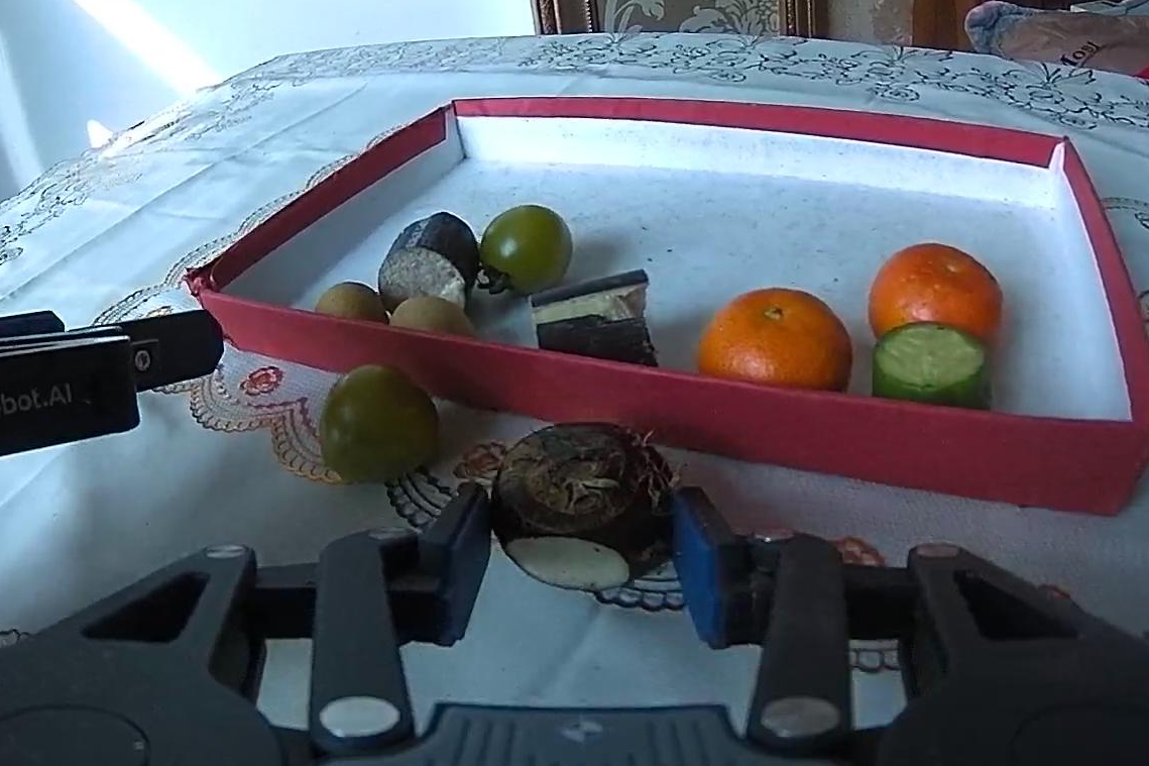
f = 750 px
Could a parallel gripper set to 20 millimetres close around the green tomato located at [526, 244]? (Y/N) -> N
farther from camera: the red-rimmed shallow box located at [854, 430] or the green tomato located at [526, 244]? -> The green tomato is the more distant one.
